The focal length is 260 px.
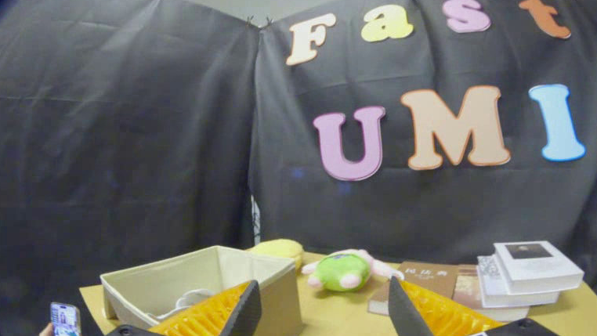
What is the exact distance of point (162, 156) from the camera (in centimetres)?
91.0

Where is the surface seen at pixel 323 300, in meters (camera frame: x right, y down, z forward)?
(0.050, 0.347, 0.515)

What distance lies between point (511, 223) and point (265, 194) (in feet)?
3.520

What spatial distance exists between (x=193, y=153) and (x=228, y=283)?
724mm

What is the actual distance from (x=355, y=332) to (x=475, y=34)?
4.031 ft

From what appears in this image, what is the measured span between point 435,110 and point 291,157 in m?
0.676

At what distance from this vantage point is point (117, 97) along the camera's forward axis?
0.742m

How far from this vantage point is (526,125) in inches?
24.69

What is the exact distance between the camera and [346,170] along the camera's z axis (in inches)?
41.60

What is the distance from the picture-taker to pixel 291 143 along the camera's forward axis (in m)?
1.208

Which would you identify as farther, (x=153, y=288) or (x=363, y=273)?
(x=363, y=273)

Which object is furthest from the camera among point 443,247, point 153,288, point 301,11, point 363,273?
point 301,11

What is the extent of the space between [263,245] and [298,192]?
458 millimetres

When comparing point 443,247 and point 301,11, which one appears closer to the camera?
point 443,247

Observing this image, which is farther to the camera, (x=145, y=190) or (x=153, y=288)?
(x=145, y=190)

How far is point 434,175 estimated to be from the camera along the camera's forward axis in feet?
2.764

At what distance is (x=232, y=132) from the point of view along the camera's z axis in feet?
3.993

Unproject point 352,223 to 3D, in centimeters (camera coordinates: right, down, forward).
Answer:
(21.9, 26.3, 102.1)

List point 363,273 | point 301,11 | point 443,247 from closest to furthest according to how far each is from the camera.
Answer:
point 363,273, point 443,247, point 301,11

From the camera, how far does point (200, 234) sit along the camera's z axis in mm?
1017

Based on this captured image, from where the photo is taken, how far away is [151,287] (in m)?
0.345

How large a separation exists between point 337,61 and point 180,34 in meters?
0.759

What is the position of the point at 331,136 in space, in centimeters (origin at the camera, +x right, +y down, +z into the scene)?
(14.0, -15.9, 111.1)
